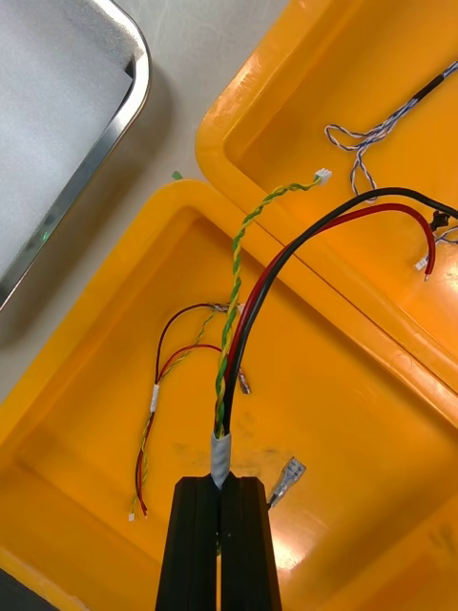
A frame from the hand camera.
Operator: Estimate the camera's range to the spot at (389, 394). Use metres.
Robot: approx. 0.287 m
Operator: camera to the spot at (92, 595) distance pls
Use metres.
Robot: approx. 0.283 m
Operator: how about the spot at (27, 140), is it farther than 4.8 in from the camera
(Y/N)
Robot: Y
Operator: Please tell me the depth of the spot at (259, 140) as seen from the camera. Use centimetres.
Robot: approx. 25.6 cm
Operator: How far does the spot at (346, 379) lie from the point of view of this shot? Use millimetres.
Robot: approx. 287 mm
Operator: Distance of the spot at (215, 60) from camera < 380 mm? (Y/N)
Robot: Y
